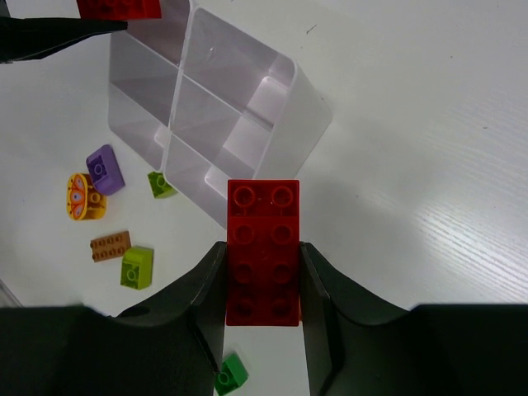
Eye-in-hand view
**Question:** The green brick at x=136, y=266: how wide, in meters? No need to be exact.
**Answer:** 0.04

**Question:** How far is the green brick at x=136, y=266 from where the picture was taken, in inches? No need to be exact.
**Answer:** 16

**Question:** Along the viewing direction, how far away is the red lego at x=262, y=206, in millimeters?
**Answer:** 140

